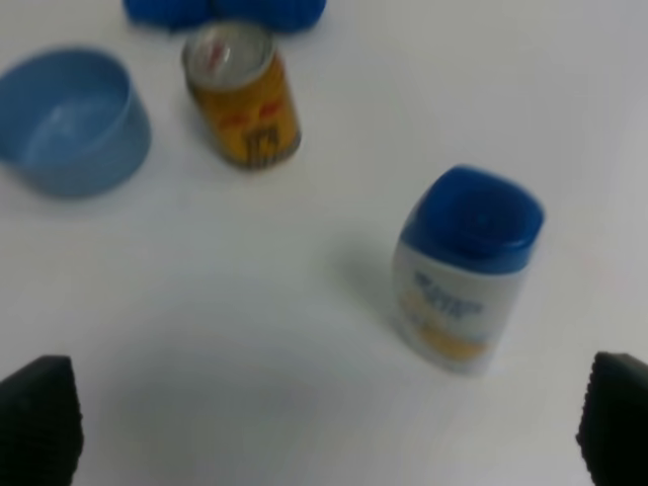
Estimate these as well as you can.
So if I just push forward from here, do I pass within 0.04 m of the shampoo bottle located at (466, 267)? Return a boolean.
False

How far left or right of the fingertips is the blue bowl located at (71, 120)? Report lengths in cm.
Left 19.1 cm

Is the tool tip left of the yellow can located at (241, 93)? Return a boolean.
False

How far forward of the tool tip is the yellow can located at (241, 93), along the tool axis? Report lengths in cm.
29.4 cm

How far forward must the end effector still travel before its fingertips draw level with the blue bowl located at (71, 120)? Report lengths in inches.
15.6 in

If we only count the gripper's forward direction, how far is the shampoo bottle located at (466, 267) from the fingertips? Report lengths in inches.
4.5 in

